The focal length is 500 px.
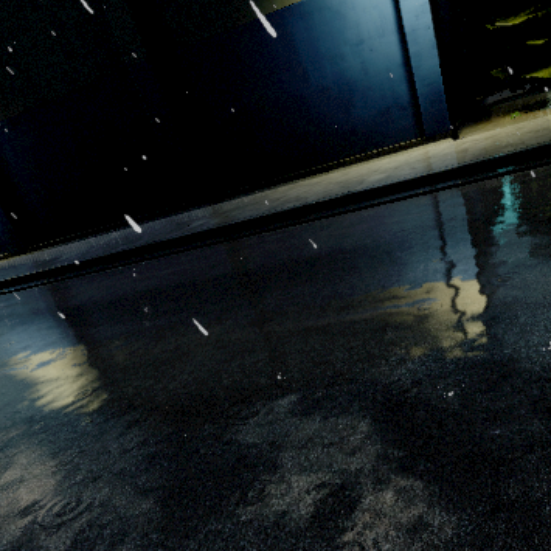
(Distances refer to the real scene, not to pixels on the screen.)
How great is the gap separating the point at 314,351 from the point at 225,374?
75cm

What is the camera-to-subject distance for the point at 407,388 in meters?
2.89

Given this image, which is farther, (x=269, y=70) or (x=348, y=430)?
(x=269, y=70)

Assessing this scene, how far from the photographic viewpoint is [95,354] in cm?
591

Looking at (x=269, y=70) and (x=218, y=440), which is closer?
(x=218, y=440)

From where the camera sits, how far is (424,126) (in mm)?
17449

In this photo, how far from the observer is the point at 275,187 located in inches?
768

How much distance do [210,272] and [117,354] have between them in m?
2.95

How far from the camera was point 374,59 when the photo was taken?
17.9 m

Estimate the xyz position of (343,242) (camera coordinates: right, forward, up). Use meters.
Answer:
(1.02, 7.35, 0.44)

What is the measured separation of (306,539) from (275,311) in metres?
3.37

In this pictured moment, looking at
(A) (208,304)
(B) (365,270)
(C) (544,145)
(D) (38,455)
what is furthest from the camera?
(C) (544,145)

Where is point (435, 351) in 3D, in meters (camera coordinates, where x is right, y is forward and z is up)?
(1.09, 3.23, -0.52)

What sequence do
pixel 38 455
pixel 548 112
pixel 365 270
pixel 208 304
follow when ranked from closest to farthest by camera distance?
pixel 38 455, pixel 365 270, pixel 208 304, pixel 548 112

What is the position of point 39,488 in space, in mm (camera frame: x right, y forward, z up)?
(-1506, 3312, -1394)

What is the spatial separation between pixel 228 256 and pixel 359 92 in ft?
38.3

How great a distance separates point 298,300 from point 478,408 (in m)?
3.08

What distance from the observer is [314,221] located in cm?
997

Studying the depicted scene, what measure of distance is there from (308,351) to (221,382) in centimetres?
73

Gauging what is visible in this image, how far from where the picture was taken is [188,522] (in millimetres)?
2412

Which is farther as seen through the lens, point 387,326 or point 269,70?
point 269,70

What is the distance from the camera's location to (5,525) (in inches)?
119

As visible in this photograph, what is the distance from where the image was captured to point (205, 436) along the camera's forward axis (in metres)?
3.20
